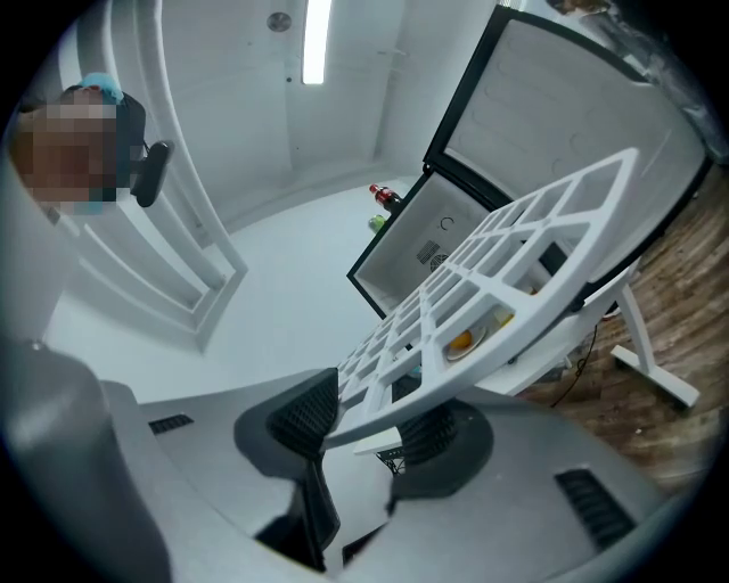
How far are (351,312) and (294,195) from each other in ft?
5.485

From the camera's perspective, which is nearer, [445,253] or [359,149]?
[445,253]

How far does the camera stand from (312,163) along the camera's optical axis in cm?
195.1

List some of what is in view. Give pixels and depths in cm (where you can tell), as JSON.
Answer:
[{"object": "fridge", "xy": [439, 240], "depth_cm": 49.1}, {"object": "red-capped bottle", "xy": [384, 195], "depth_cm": 50.4}, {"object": "shelf", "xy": [512, 269]}]

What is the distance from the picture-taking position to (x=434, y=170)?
13.57 inches

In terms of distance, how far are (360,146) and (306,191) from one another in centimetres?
113.3

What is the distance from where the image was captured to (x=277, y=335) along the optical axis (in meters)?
0.950

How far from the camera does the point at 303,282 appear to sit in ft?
3.815

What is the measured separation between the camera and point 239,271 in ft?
3.744

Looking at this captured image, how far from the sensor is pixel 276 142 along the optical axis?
4.785 feet

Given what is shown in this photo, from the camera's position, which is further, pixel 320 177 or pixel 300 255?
pixel 320 177

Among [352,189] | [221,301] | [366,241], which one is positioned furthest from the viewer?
[352,189]

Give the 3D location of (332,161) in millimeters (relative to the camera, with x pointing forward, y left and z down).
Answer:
(2078, 488, -1821)

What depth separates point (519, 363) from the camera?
28.6cm

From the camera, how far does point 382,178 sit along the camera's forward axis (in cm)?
213.8

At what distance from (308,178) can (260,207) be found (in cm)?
81.0

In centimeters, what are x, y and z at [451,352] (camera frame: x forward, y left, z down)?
(48.6, -26.4, 19.5)

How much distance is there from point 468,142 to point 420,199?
7.29 inches
